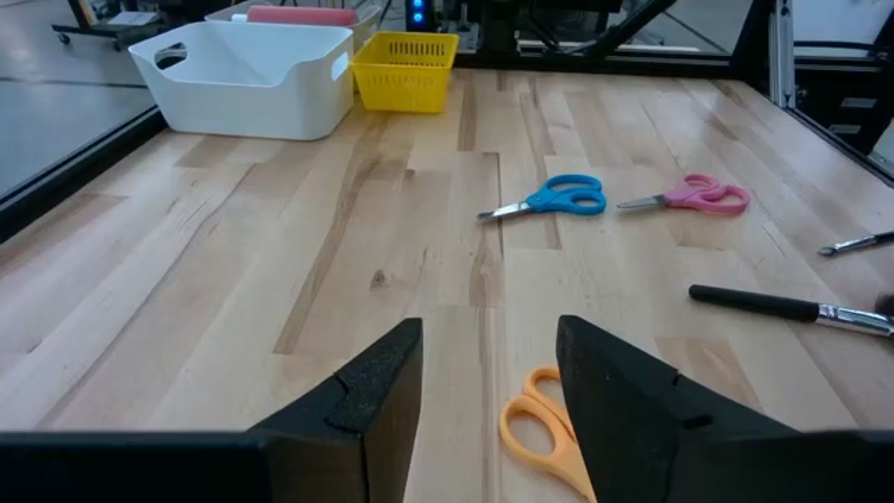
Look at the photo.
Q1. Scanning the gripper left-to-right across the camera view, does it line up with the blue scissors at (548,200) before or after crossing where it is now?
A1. After

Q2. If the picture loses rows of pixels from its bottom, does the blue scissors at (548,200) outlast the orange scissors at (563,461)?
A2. Yes

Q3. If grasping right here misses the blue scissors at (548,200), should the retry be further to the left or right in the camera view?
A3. Right

